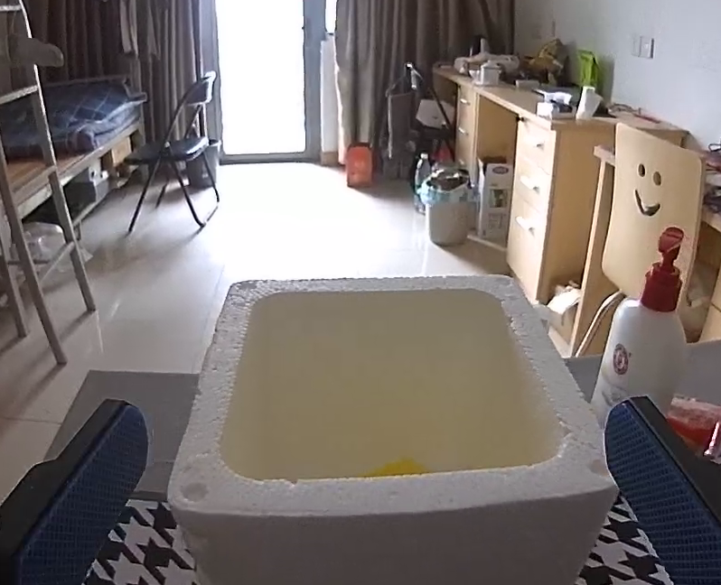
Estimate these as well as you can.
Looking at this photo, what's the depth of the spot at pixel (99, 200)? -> It's about 297.6 cm away.
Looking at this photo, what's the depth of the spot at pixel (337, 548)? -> It's about 18.6 cm away.
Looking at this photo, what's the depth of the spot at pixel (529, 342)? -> It's about 26.8 cm away.
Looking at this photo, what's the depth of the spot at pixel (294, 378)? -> It's about 33.0 cm away.
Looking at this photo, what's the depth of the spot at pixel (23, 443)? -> It's about 131.4 cm away.
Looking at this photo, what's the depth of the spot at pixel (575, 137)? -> It's about 164.0 cm away.
